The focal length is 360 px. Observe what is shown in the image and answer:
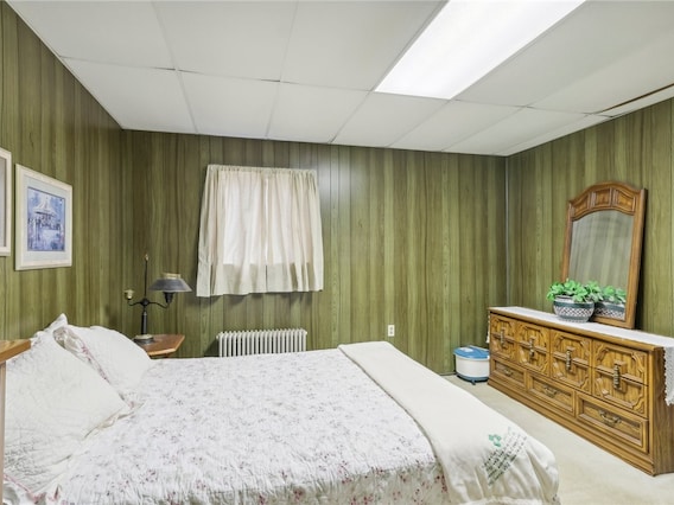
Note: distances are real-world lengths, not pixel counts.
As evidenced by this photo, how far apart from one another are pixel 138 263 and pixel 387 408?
275 cm

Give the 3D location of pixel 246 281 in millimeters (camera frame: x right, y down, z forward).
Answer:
(-886, 284, 3543)

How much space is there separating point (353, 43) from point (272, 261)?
7.20 ft

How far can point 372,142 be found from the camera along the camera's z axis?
12.4ft

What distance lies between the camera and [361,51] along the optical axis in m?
2.06

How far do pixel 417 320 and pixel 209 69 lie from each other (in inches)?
123

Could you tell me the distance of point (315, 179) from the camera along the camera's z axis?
3748 millimetres

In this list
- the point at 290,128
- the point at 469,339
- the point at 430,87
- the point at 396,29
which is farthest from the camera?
the point at 469,339

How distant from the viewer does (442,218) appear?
415 centimetres

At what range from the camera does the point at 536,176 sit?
3878 mm

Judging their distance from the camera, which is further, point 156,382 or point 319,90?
point 319,90

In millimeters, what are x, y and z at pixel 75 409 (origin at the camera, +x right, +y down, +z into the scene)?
(-998, 600, 1385)

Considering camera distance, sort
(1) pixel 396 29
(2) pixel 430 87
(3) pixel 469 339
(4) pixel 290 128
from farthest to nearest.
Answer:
1. (3) pixel 469 339
2. (4) pixel 290 128
3. (2) pixel 430 87
4. (1) pixel 396 29

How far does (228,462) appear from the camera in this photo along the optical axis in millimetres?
1338

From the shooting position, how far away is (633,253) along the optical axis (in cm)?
285

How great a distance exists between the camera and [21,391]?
125 cm

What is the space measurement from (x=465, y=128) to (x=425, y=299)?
1.85m

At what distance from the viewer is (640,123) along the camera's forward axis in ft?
9.31

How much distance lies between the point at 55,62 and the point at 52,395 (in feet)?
6.25

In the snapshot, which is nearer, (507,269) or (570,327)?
(570,327)

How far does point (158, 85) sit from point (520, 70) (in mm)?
2367

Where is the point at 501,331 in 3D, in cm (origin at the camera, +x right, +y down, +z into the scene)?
(169, 81, 372)

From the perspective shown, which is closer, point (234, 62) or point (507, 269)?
point (234, 62)
